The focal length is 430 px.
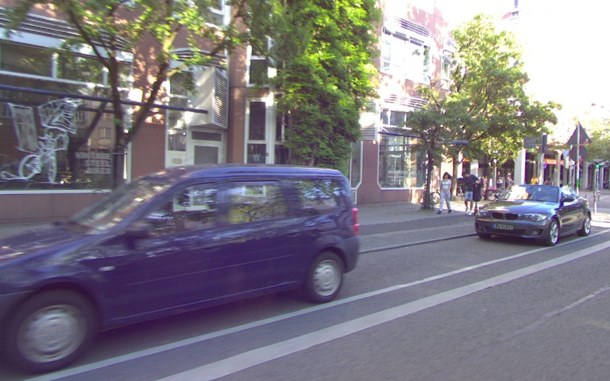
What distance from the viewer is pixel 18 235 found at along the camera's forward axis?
12.1 ft

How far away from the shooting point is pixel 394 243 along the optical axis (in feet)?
29.9

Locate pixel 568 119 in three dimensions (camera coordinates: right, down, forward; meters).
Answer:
(27.73, -7.19, 45.25)

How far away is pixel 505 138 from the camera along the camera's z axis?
81.3ft

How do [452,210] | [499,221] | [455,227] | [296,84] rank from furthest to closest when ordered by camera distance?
1. [452,210]
2. [296,84]
3. [455,227]
4. [499,221]

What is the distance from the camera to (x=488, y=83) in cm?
2267

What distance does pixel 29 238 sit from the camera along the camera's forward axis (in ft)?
11.8

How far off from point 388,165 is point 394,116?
276 cm

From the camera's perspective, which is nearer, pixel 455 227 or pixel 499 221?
pixel 499 221

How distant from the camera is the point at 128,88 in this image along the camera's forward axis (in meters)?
12.1

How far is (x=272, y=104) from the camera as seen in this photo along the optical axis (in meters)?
13.7

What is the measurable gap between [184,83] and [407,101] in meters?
12.4

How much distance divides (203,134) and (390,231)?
6.83m

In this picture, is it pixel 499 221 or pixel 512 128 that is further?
pixel 512 128

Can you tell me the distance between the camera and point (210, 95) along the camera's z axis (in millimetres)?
12326

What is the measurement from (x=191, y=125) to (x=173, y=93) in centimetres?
141

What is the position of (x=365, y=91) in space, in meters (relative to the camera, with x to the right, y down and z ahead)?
(2.21, -3.46, 15.49)

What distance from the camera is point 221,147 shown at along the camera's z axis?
1420 centimetres

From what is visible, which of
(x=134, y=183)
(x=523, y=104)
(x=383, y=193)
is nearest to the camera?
(x=134, y=183)

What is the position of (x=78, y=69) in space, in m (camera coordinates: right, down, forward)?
(-8.92, -4.56, 16.47)

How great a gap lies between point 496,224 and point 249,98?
315 inches

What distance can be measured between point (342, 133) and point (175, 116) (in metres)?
5.84
